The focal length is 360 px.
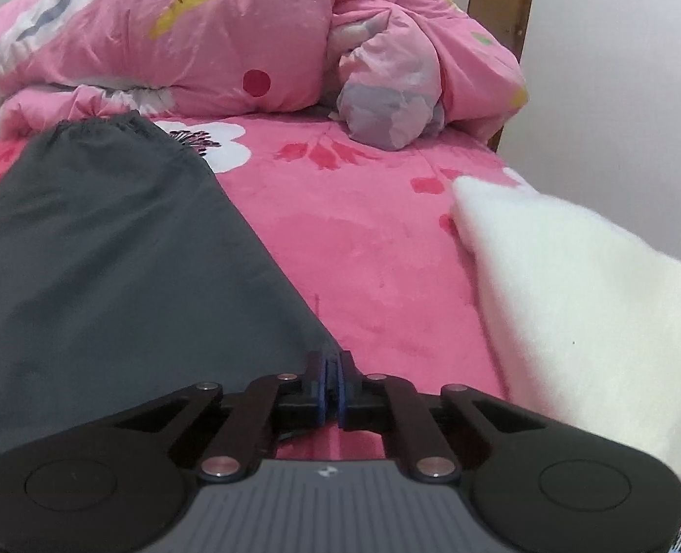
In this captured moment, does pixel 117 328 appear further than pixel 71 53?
No

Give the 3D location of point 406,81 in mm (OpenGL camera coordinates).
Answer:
(90, 263, -438)

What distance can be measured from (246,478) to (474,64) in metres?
0.607

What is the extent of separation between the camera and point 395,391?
9.0 centimetres

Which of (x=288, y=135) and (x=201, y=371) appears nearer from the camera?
(x=201, y=371)

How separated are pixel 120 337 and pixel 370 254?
15.8 cm

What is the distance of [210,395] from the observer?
3.24 inches

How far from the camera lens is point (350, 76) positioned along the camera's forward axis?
1.533ft

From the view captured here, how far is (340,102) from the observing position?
0.486 meters

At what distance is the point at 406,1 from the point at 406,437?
637 mm

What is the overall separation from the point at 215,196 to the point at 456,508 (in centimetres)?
27.3

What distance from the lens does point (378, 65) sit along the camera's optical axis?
0.439 m

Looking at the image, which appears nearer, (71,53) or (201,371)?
(201,371)

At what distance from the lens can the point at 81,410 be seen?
12.2cm

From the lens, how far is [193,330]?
0.172 meters

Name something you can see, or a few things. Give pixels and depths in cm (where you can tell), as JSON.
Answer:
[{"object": "white fluffy garment", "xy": [591, 306]}, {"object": "crumpled pink quilt", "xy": [224, 47], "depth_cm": 45.5}]

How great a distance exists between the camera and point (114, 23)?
40.7 cm

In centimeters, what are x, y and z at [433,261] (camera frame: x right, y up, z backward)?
(6.2, 1.0, -23.9)
